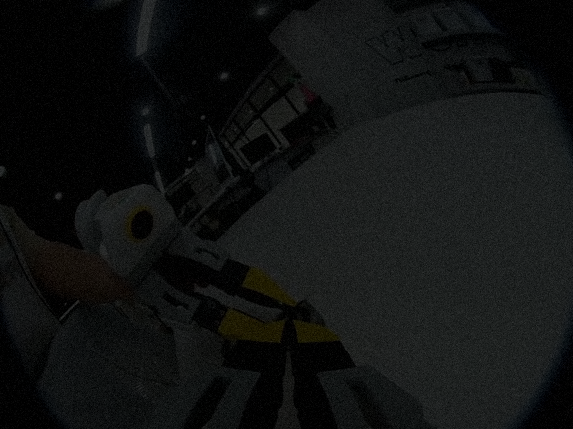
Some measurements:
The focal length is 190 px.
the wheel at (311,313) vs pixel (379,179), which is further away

Pixel (379,179).

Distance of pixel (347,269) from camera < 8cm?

No.

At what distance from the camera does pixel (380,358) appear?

9.0cm.

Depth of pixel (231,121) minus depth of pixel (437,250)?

381.1cm.

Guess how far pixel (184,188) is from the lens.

304.0cm.

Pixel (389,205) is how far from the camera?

21.7cm.

